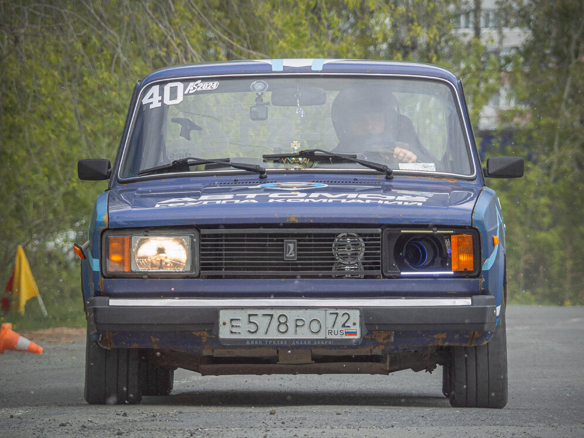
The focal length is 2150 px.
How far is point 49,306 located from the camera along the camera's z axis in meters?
38.3

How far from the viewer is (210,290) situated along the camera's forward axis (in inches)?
416

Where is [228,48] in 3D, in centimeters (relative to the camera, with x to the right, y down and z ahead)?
(-88, -237, 2989)

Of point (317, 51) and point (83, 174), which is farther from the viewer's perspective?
point (317, 51)

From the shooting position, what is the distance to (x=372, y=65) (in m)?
13.2

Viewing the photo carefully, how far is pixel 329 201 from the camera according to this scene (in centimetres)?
1069

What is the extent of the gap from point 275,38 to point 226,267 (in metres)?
21.0

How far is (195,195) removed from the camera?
36.7 ft

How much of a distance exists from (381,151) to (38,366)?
307 inches

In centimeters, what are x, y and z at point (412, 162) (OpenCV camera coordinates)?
(69, -33, 1242)

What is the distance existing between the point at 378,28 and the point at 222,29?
8757 mm

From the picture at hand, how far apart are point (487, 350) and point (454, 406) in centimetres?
53

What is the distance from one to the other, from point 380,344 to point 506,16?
51.9 meters

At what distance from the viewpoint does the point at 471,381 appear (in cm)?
1177

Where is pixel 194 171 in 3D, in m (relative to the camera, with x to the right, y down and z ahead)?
(-0.56, -0.27, 12.30)

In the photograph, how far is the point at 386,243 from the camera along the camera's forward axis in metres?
10.6

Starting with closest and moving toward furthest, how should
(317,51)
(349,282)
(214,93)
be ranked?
1. (349,282)
2. (214,93)
3. (317,51)

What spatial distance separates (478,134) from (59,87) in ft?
120

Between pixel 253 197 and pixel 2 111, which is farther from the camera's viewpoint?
pixel 2 111

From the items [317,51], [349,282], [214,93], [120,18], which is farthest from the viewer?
[317,51]

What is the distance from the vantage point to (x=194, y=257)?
10.6 meters

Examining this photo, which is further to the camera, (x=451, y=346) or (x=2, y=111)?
(x=2, y=111)

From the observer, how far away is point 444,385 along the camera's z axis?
508 inches
